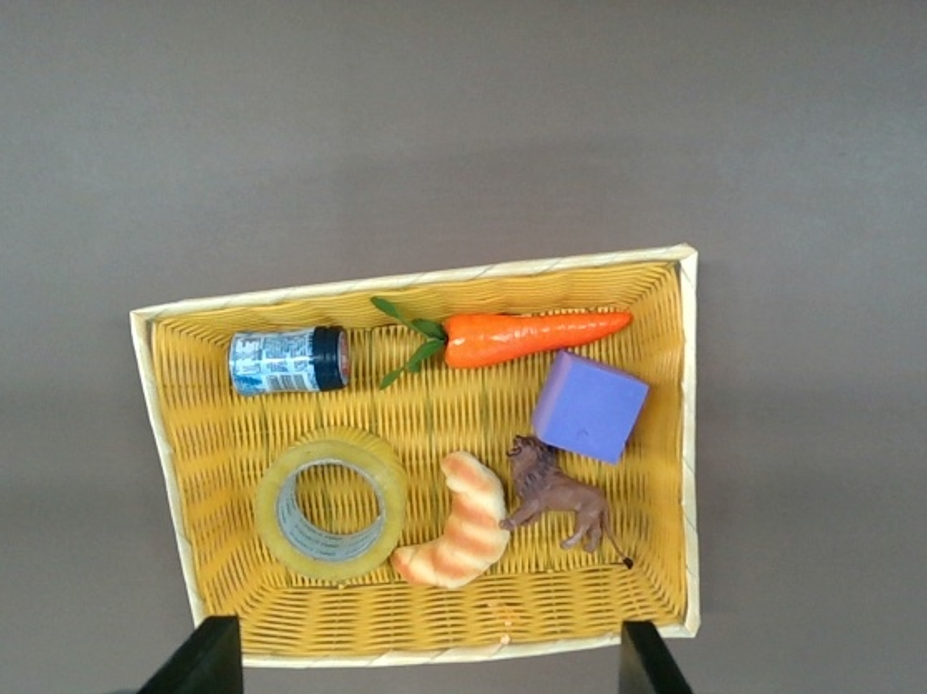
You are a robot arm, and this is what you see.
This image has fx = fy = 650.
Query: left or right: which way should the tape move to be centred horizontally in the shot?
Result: right
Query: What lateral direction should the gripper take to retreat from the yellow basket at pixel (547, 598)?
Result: left
